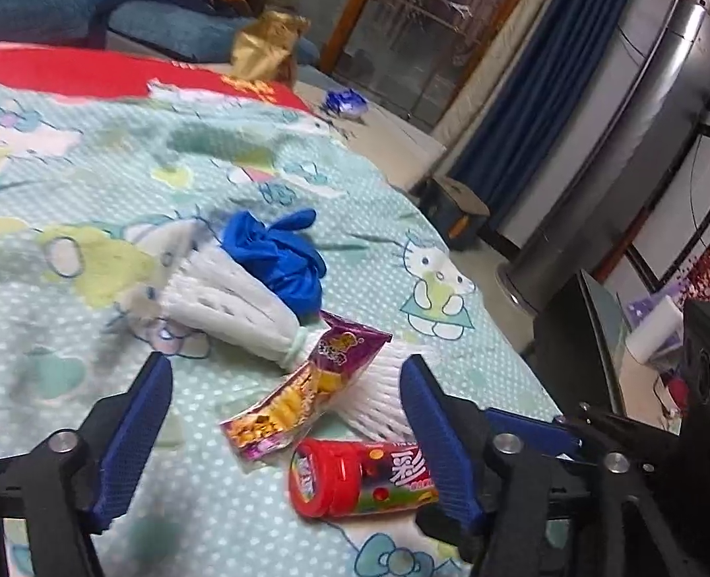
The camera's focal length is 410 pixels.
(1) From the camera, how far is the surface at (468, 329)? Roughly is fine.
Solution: 32 cm
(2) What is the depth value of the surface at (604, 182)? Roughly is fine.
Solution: 153 cm
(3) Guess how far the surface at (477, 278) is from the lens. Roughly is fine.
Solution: 184 cm
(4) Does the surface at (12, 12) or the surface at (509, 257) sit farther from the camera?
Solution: The surface at (509, 257)
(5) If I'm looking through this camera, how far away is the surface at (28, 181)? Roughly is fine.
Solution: 18 cm
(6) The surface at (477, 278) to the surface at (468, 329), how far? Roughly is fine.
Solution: 160 cm
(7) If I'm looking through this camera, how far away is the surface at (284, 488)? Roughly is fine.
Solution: 16 cm
